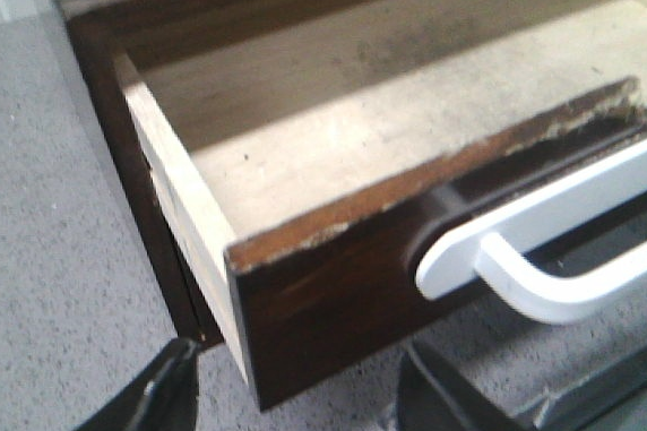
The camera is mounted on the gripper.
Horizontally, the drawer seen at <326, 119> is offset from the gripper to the right.
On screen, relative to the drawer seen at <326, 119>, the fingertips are lower.
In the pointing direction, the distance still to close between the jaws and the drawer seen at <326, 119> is 192mm.
